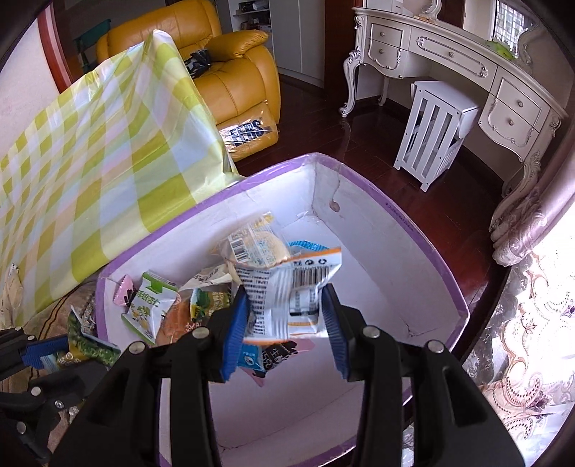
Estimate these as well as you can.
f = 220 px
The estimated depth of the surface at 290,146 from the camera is 46in.
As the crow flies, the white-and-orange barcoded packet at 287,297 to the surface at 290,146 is 47in.
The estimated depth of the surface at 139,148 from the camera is 10in.
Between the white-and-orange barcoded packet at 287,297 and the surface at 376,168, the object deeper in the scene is the surface at 376,168.
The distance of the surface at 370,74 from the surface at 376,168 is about 31in.
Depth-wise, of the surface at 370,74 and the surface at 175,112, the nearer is the surface at 175,112.
